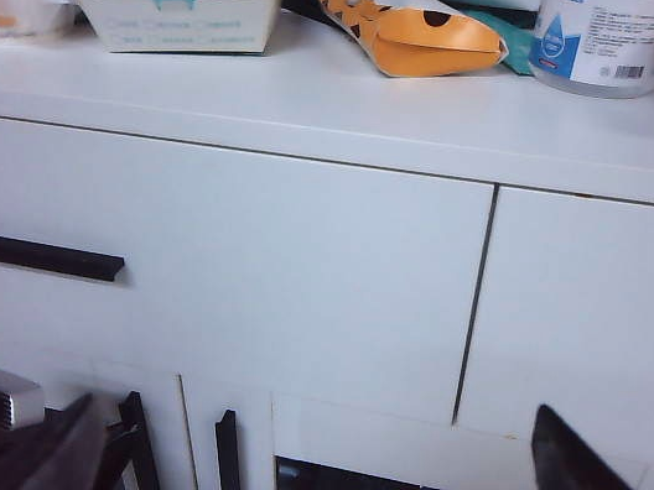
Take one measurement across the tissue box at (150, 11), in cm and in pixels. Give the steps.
Actual span ≈ 12.7 cm
Endpoints: (82, 11), (279, 11)
Apparent span = 279 - 82 = 197 px
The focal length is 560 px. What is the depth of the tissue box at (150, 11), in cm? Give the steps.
Distance = focal length · actual span / apparent span = 560 · 12.7 / 197 = 36.1 cm
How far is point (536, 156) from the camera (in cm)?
28.6
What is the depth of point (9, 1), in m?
0.375
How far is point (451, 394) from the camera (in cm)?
37.3
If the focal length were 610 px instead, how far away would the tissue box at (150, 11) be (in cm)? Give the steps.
Distance = focal length · actual span / apparent span = 610 · 12.7 / 197 = 39.3 cm
